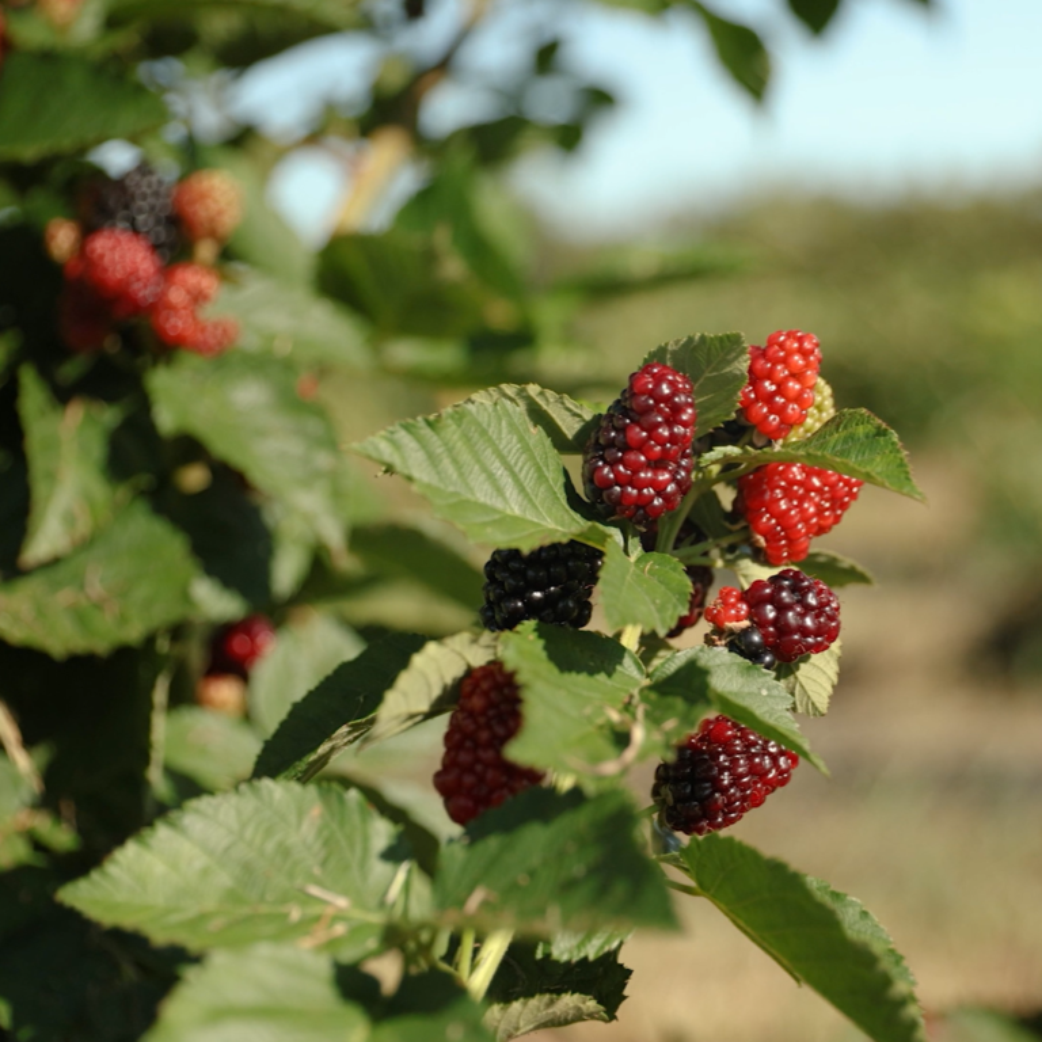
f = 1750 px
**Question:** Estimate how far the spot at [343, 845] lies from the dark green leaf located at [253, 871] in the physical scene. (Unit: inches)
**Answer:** I'd say 0.6in.

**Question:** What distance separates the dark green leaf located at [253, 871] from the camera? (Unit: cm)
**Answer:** 29.8cm from the camera.

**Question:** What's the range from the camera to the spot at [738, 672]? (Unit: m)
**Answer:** That's 0.318m.

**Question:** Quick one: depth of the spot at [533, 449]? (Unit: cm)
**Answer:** About 32.2cm from the camera.

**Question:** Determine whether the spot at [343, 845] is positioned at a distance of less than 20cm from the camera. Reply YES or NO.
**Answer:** NO.

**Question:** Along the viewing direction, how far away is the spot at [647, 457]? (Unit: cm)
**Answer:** The depth is 31.4cm.

